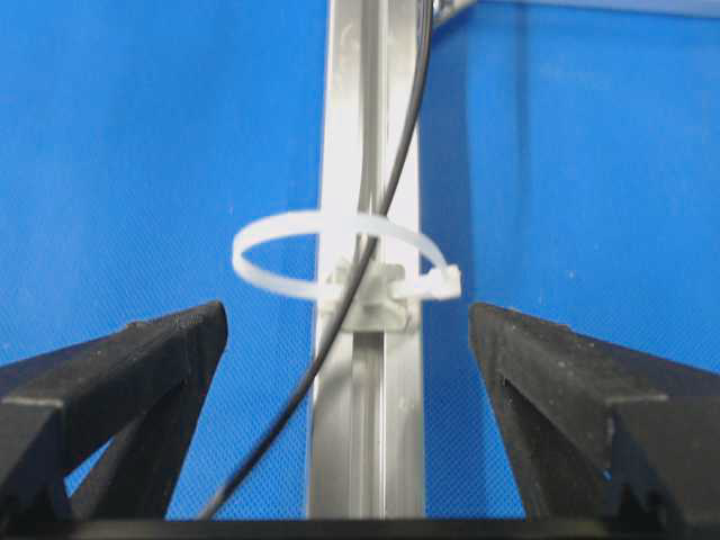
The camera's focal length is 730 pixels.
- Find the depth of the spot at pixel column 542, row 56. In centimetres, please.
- 27.4cm.
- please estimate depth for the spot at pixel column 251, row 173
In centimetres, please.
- 24.2cm.
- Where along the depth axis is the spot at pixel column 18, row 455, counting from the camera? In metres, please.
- 0.083m.
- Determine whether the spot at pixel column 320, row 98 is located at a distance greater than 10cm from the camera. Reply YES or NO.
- YES.
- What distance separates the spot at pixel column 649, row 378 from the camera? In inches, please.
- 4.1in.
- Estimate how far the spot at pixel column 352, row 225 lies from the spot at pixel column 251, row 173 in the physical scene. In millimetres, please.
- 103mm.
